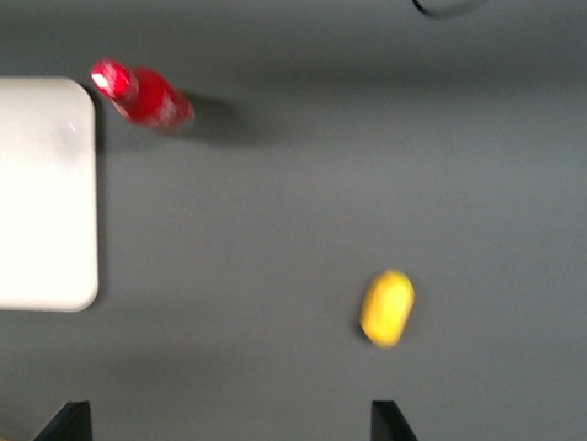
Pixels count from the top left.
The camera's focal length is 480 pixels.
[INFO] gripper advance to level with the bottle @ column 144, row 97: 25 cm.
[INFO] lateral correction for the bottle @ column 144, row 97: Left.
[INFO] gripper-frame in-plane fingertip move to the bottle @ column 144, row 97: 8 cm to the left and 14 cm up.
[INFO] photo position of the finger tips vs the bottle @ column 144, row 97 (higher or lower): Lower.
